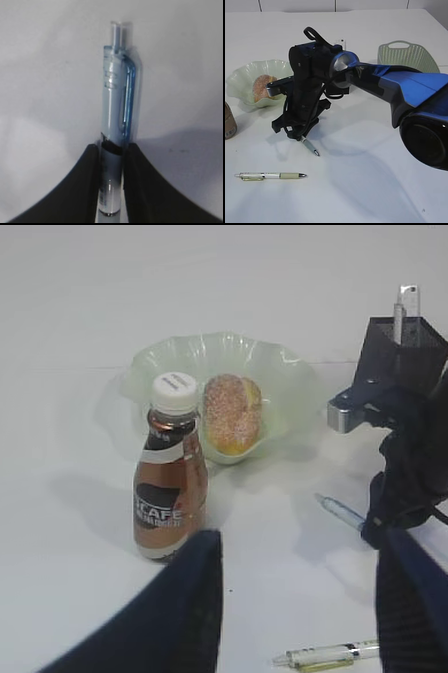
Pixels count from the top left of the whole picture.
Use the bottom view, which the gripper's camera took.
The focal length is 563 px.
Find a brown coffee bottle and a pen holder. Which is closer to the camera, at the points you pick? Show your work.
Brown coffee bottle: at (168, 475), depth ≈ 41.7 cm
Pen holder: at (405, 350), depth ≈ 61.2 cm
Comparison: 41.7 < 61.2
Closer to the camera: brown coffee bottle
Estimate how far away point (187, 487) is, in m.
0.428
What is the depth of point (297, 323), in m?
0.858
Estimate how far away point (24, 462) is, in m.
0.543
